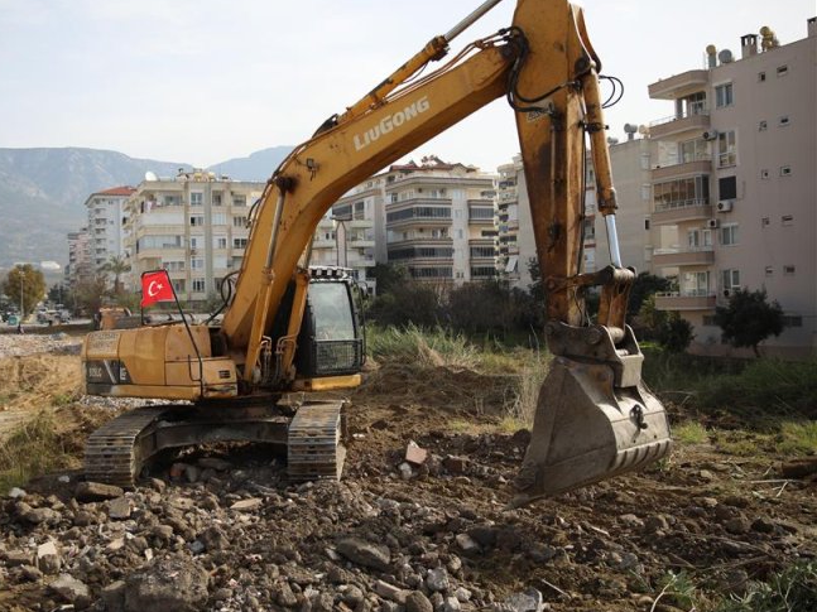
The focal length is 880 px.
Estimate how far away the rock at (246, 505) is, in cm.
958.6
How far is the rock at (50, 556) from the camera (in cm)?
803.5
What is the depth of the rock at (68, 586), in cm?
715.6
